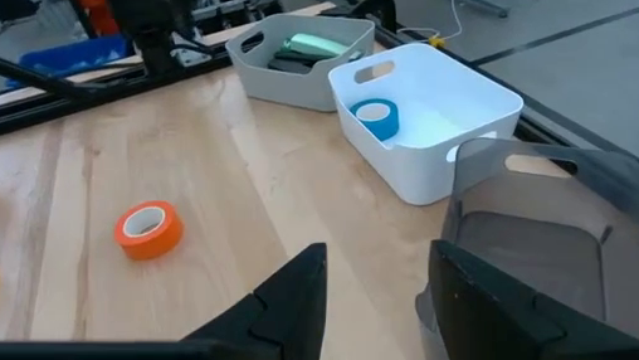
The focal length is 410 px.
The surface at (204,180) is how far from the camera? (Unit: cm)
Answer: 50.1 cm
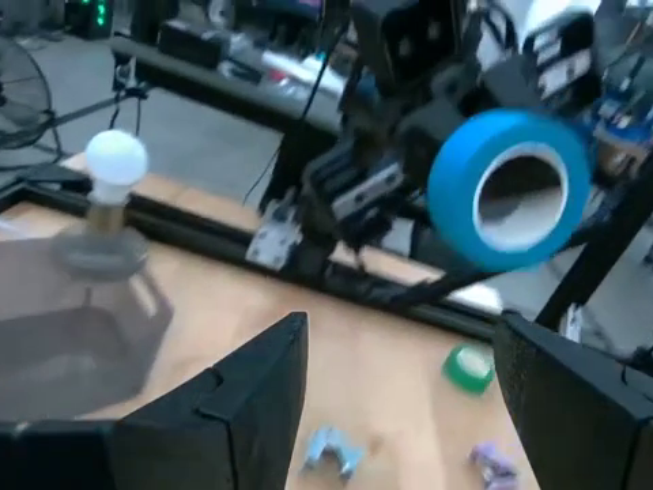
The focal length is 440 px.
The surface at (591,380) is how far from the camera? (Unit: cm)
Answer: 6.6 cm
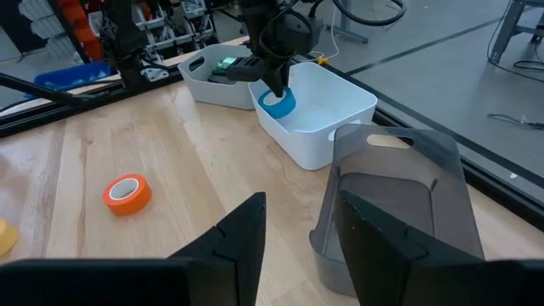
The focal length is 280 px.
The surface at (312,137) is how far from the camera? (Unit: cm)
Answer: 36.9 cm
